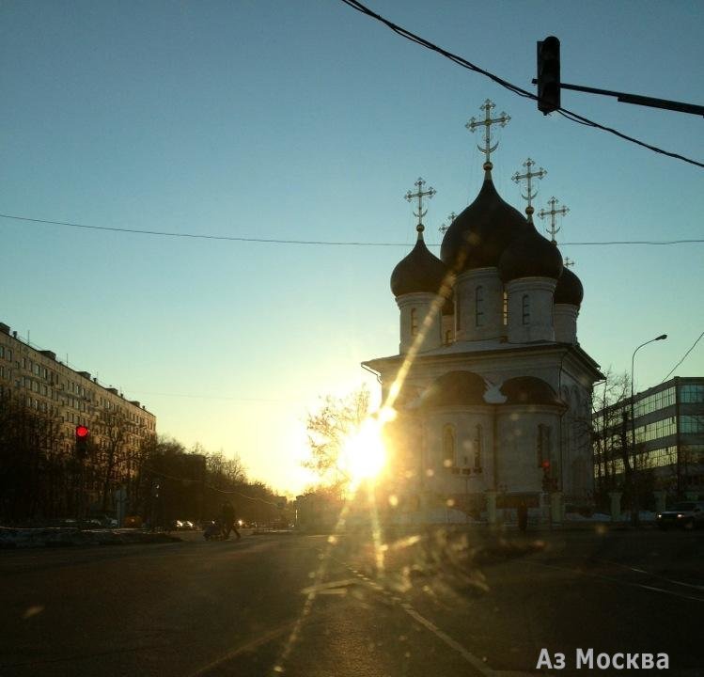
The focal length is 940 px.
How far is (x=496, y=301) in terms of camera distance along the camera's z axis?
58031 millimetres

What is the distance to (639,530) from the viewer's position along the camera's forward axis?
41.5 metres

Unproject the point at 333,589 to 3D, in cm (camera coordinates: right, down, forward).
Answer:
(-27, 355, 1338)

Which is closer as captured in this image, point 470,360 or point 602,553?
point 602,553

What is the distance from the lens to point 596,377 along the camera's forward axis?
63.6 metres

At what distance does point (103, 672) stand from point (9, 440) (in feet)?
174

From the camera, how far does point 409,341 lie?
60.0 meters

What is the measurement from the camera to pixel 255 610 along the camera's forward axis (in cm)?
1062

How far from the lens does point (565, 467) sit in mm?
54250

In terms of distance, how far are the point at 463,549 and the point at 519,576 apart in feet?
30.1

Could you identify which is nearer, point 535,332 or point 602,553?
point 602,553

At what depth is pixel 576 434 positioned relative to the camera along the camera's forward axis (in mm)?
57281

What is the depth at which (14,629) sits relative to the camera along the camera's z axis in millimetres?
9000

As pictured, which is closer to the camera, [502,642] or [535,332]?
[502,642]

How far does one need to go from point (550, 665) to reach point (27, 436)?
62.3 m

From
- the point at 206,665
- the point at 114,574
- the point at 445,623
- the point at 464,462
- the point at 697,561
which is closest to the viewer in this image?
the point at 206,665

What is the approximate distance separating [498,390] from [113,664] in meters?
48.3

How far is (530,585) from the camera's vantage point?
13555 millimetres

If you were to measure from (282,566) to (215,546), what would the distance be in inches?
480

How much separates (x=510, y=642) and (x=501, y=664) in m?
1.09

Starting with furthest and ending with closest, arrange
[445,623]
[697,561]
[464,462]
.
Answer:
[464,462], [697,561], [445,623]

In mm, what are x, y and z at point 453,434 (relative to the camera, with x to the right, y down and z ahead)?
(5654, 5366, 52625)

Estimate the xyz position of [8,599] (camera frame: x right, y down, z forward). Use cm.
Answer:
(-424, 323, 1169)
